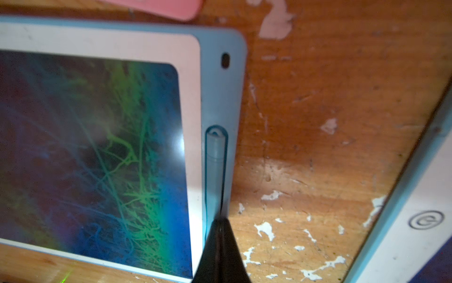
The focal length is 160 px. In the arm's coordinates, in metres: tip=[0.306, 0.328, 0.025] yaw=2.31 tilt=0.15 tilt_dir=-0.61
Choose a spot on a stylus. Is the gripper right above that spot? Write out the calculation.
Stylus: at (215, 156)
Going straight down, the gripper lands at: (224, 219)
Offset right in the picture: about -0.004 m
Offset up in the picture: about 0.046 m
Picture right, in the arm's axes = (cos(yaw), sin(yaw)) = (cos(2.31), sin(2.31)) = (-0.674, 0.739)
Picture up, in the arm's axes = (-sin(yaw), cos(yaw)) = (-0.739, -0.674)
Move = offset right * picture right + offset up * picture up = -0.004 * (-0.674, 0.739) + 0.046 * (-0.739, -0.674) = (-0.031, -0.034) m
New position = tip + move = (0.306, 0.328) + (-0.031, -0.034) = (0.275, 0.294) m
Distance to move = sqrt((-0.031)^2 + (-0.034)^2) = 0.046 m
Lined up (within 0.02 m)? 0.046 >= 0.02, so no
